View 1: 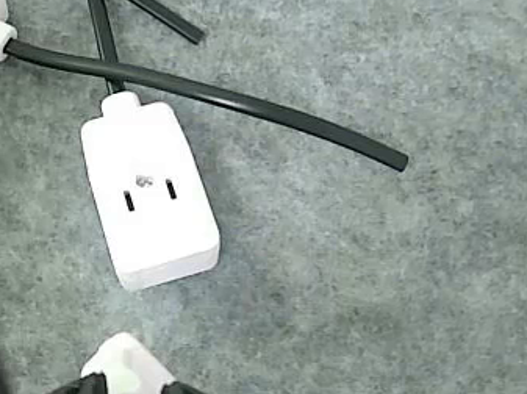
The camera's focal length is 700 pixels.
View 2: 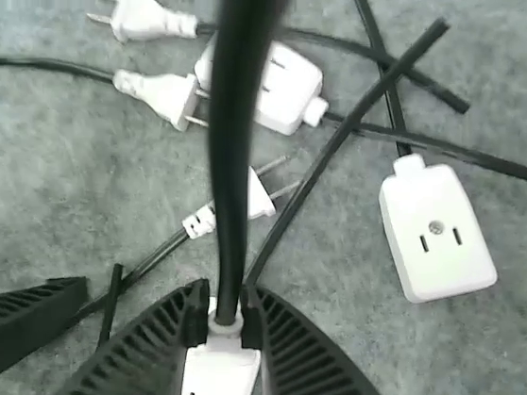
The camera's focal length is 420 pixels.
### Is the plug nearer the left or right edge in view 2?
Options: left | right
right

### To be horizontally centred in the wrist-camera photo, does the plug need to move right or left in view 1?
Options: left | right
right

